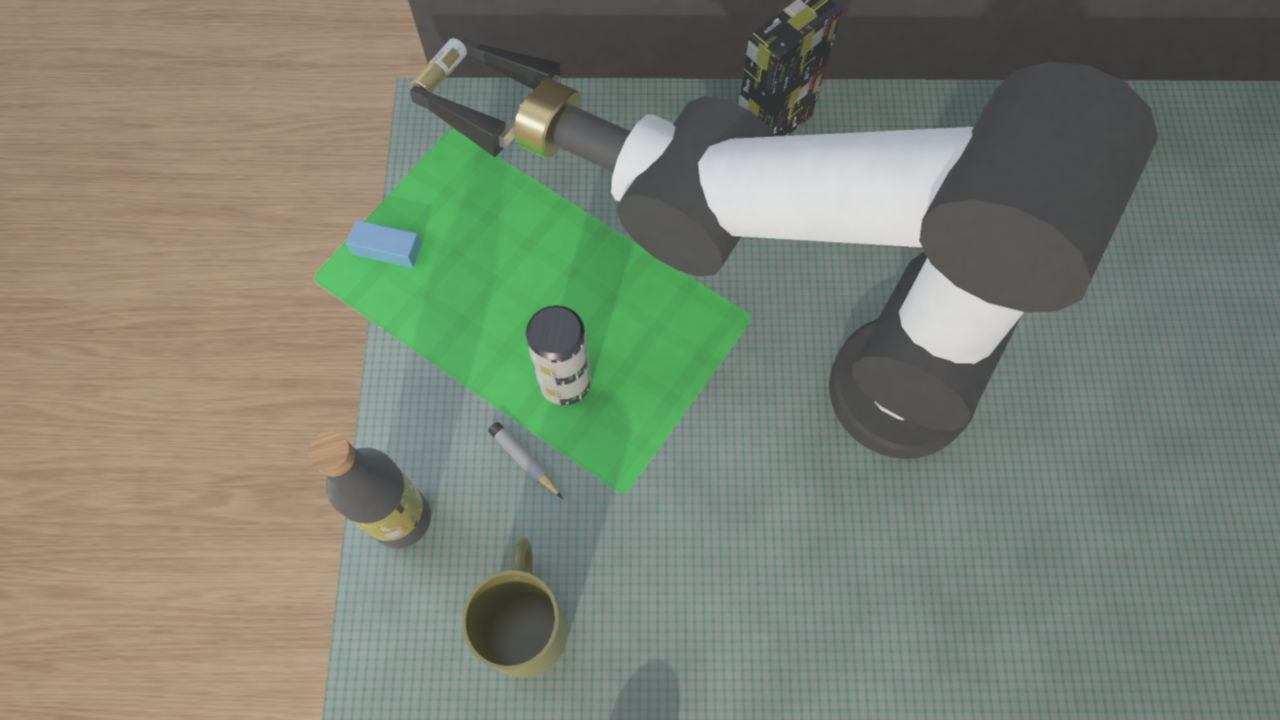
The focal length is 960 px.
(1) How far does the camera sit from the mug located at x=515, y=620 in cm?
Solution: About 88.5 centimetres
(2) please estimate depth for the box located at x=789, y=64
Answer in cm.
Solution: About 94.0 centimetres
(3) How far is the marker located at x=522, y=457 from where the picture was taken in cm?
Solution: About 93.1 centimetres
(4) If I'm looking through this camera, how far away is pixel x=911, y=402 in cm?
Solution: About 83.8 centimetres
(5) Distance from camera to pixel x=219, y=549: does it exceed 80 centimetres? (Y/N)
Solution: Y
(6) The mug located at x=515, y=620 is how far from the marker located at x=522, y=457 in cm?
Solution: About 15.3 centimetres
(7) Camera-to-pixel x=95, y=553 range in cm?
Solution: About 156.5 centimetres
(8) Where along the depth axis is pixel x=563, y=649, counting from the camera in cm?
Solution: About 87.2 centimetres
